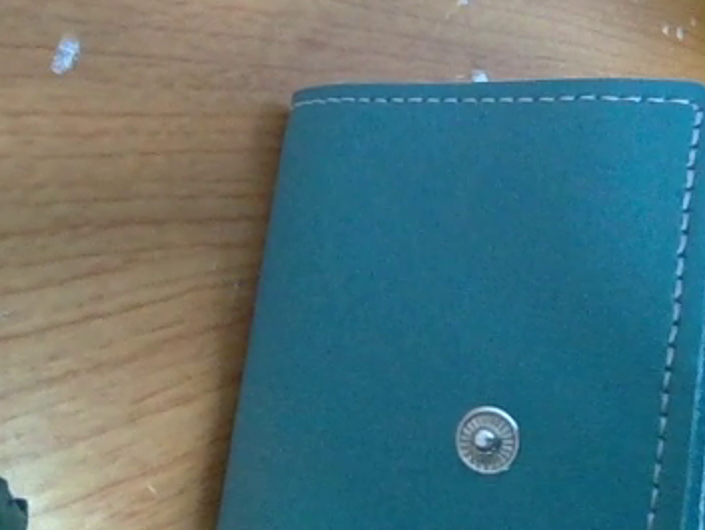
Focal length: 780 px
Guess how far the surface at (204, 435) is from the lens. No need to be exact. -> About 13 cm.
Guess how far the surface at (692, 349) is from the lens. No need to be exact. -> About 10 cm.
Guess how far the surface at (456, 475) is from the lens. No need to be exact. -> About 11 cm.
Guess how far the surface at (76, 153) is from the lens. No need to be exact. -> About 12 cm.
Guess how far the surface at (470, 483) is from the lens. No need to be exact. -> About 11 cm.
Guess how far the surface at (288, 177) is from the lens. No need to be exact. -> About 13 cm.
